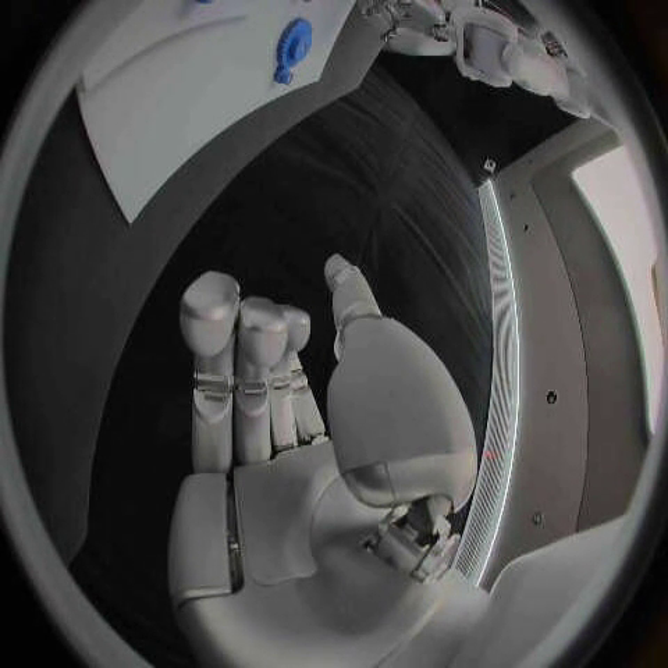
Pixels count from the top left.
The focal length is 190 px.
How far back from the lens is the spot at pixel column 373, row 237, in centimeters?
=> about 78.4 cm
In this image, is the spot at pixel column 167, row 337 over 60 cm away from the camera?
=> no
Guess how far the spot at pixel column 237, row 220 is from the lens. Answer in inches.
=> about 21.1 in
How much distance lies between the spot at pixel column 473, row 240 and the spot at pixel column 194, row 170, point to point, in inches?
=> about 75.5 in
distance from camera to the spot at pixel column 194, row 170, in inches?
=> about 6.5 in
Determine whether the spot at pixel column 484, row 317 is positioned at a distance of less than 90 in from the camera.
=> yes
